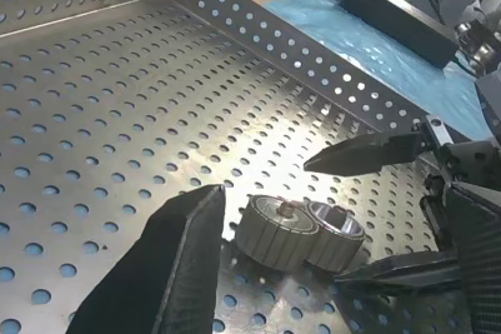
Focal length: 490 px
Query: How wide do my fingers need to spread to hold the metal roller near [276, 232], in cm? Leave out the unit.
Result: 3.6
